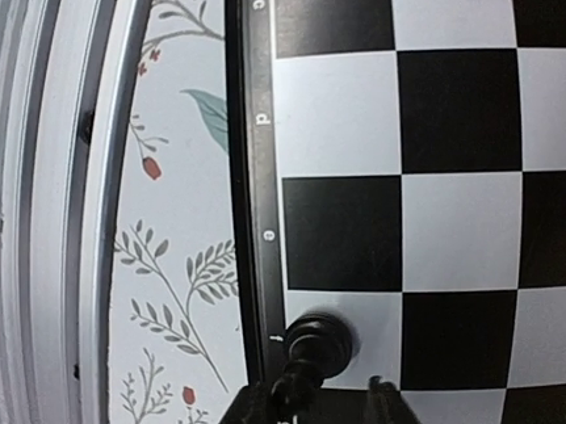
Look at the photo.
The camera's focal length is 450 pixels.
Which is closer to where the photo was taken from, the spot at pixel x=265, y=206 or the metal rail near x=33, y=188?
Pretty sure it's the spot at pixel x=265, y=206.

What's the distance to the spot at pixel x=265, y=96 from the camera position?
11.6cm from the camera.

So how far away from us is the spot at pixel x=129, y=302 in this picture?
Maybe 16.1cm.

Tell me: the spot at pixel x=142, y=383 or the spot at pixel x=363, y=17, which is nearer the camera?
The closer one is the spot at pixel x=363, y=17.

Depth of the spot at pixel x=4, y=19 from the viewer?
I'd estimate 15.5cm.

The spot at pixel x=439, y=285: less than 8cm from camera?
nope

